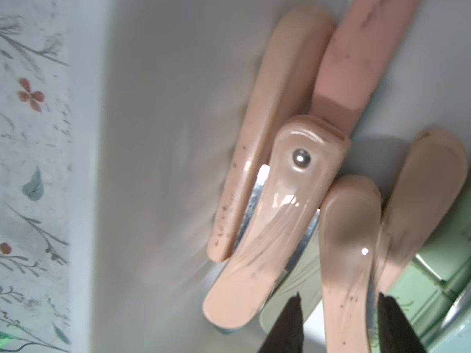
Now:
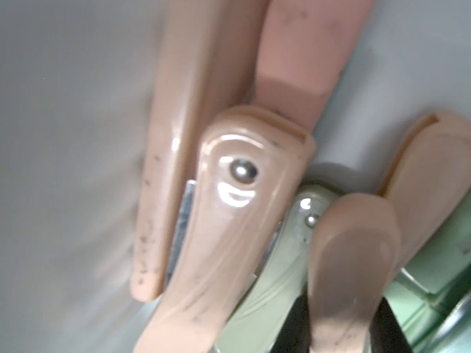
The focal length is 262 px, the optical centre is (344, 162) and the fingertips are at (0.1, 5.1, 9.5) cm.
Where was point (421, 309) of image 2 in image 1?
[435, 295]
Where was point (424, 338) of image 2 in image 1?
[437, 322]
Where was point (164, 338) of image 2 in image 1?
[228, 291]
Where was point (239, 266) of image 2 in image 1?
[291, 232]
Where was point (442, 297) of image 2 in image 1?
[452, 284]
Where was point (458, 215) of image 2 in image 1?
[461, 207]
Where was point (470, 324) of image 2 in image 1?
out of view
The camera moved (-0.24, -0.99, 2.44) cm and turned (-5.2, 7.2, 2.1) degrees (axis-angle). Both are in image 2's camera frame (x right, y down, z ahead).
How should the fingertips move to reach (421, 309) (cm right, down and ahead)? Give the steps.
In image 1: (435, 295)
Lens distortion: small
Corrected for the turn = (435, 295) rotated by (5.2, -7.2, -2.1) degrees = (401, 260)
Disparity in y = 260 − 309 = -49 px
Pixels from centre = 260 − 162 = 98 px
Depth = (focal length × move down − pixels from centre × move ahead) ÷ disparity = (262 × (-0.99) − 98 × 2.44) ÷ (-49) = (-259.38 − 239.12) ÷ (-49) = -498.5 ÷ (-49) = 10.2 cm
Right of the camera ≈ 3.0 cm
Down from the camera ≈ 5.3 cm
From the fingertips = (right, down, depth) − fingertips = (3.0, 5.3, 10.2) − (0.1, 5.1, 9.5) = (2.9, 0.2, 0.7) cm
Between the fingers? maybe
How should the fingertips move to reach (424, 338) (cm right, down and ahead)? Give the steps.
In image 1: (437, 322)
Lens distortion: small
Corrected for the turn = (437, 322) rotated by (5.2, -7.2, -2.1) degrees = (403, 283)
Disparity in y = 283 − 338 = -55 px
Pixels from centre = 283 − 162 = 121 px
Depth = (focal length × move down − pixels from centre × move ahead) ÷ disparity = (262 × (-0.99) − 121 × 2.44) ÷ (-55) = (-259.38 − 295.24) ÷ (-55) = -554.62 ÷ (-55) = 10.1 cm
Right of the camera ≈ 3.1 cm
Down from the camera ≈ 6.3 cm
From the fingertips = (right, down, depth) − fingertips = (3.1, 6.3, 10.1) − (0.1, 5.1, 9.5) = (3.0, 1.2, 0.6) cm
Between the fingers? maybe
